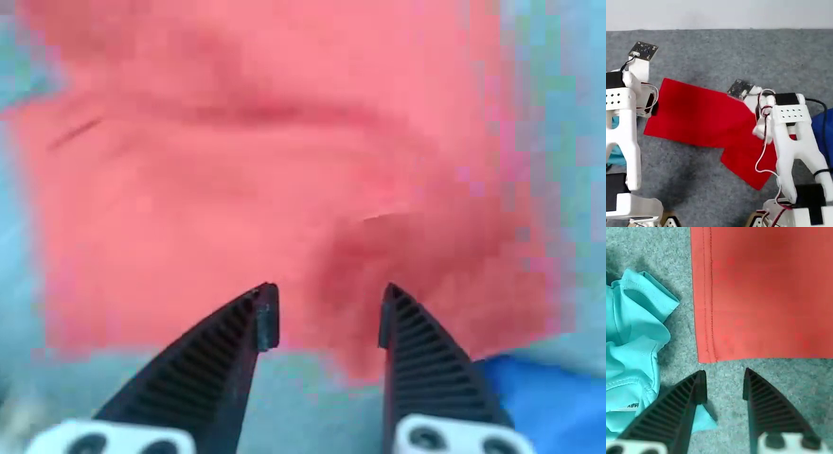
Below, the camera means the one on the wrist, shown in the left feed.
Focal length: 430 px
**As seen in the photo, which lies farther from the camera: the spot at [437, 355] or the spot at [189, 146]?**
The spot at [189, 146].

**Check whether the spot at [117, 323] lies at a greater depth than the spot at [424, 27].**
Yes.

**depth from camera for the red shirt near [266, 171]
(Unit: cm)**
16.4 cm.

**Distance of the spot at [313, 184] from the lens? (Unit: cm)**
16.8 cm.

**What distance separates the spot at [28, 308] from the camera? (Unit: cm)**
17.7 cm.

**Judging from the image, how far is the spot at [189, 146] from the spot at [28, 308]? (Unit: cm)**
9.8 cm.

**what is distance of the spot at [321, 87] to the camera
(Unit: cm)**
15.5 cm.

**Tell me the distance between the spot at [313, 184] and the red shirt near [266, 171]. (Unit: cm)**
1.9 cm.

